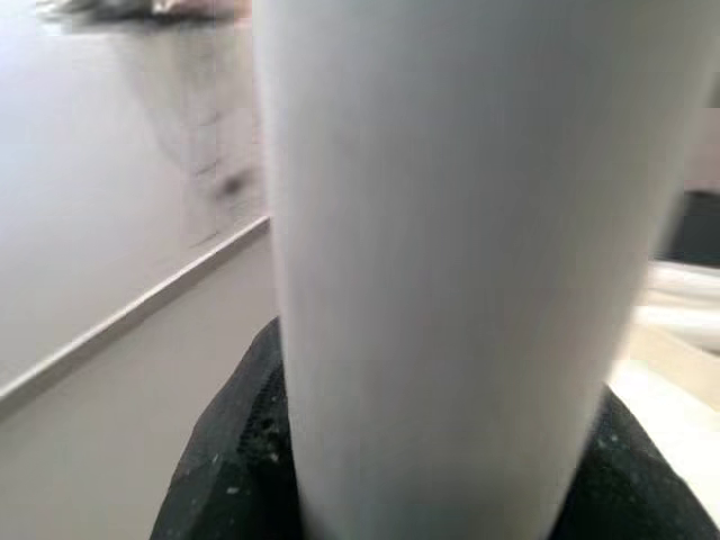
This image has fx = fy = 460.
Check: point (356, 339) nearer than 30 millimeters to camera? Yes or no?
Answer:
no
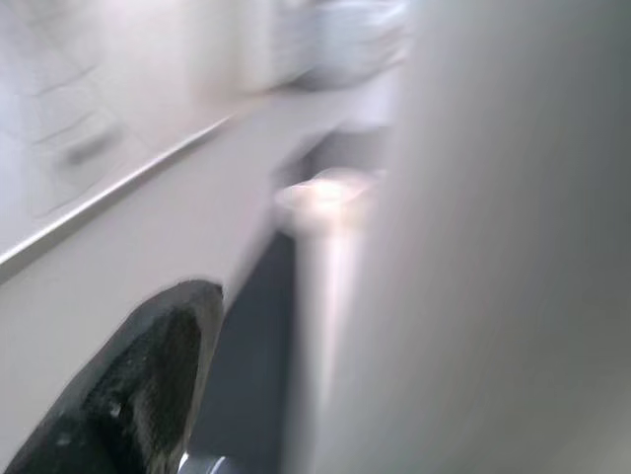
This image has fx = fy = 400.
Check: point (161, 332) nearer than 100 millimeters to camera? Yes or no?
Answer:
yes
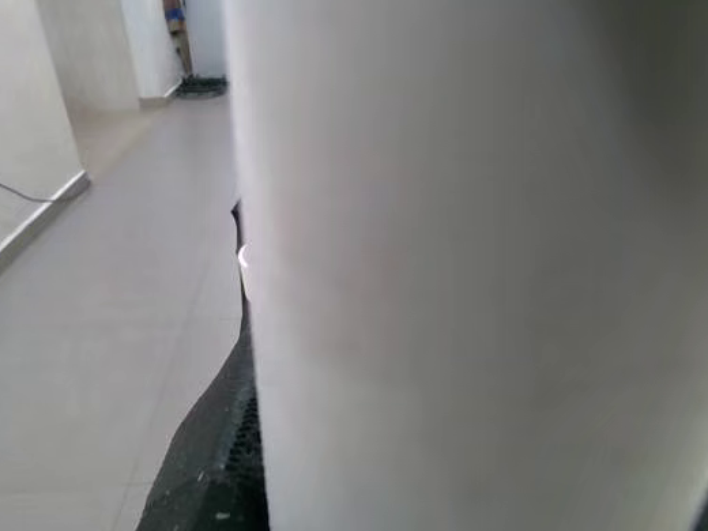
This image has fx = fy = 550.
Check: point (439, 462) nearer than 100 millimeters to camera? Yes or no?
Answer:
yes
